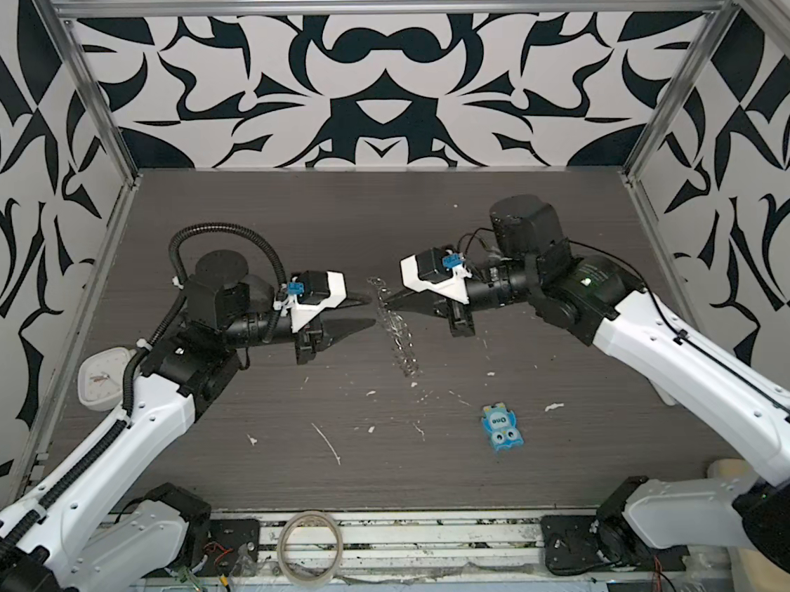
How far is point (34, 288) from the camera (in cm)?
93.3
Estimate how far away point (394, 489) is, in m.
0.809
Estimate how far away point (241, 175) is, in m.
1.225
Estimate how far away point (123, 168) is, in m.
1.232
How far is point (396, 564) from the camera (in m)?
0.746
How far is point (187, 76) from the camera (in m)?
1.084
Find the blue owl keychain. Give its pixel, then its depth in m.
(501, 424), 0.850 m
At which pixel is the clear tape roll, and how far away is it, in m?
(305, 582), 0.714 m
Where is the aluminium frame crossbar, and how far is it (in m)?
(60, 2), 0.928 m
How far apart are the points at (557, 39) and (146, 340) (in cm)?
89.8
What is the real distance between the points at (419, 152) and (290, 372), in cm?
58.3
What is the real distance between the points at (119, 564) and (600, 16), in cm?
110.3
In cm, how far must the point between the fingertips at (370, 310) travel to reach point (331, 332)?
7.3
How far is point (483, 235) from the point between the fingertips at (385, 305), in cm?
15.1
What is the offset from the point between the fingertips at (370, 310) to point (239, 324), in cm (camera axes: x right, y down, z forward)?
-15.4, 0.5, -6.4
